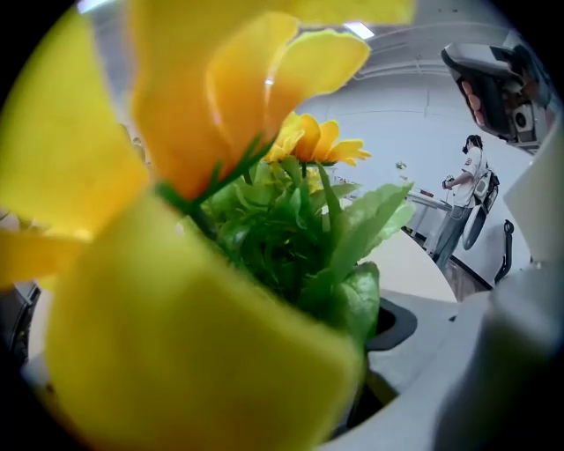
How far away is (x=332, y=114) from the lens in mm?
3066

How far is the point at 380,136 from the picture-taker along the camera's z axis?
2.182 m

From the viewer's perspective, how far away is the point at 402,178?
202.0cm

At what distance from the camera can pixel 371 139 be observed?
2.379m

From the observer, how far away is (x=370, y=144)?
2430 mm

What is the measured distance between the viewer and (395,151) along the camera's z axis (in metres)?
2.006

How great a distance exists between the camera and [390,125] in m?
1.902
